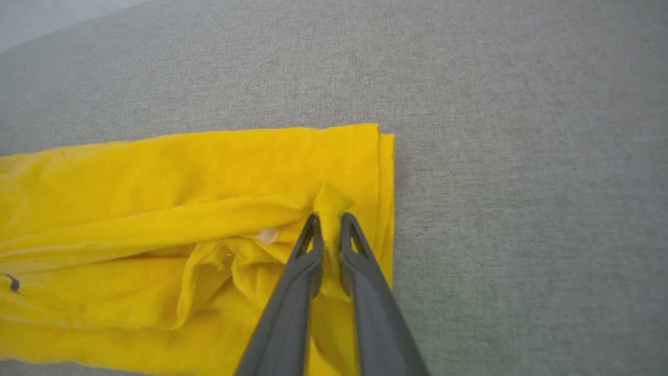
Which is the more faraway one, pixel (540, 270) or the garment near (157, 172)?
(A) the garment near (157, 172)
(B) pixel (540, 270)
(A)
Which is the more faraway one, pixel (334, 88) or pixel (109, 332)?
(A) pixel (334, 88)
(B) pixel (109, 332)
(A)
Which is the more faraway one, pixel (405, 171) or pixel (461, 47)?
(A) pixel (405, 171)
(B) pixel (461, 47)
(B)
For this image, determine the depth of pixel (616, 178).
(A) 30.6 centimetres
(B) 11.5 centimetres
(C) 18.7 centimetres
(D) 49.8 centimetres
(B)
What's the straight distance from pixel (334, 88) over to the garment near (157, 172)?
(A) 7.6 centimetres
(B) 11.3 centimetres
(B)
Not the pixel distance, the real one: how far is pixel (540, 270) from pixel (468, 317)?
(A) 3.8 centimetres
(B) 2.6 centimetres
(A)
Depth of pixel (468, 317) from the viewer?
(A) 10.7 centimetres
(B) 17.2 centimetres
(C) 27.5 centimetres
(A)
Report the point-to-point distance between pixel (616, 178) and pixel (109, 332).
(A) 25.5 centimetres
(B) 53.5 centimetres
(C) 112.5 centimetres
(A)
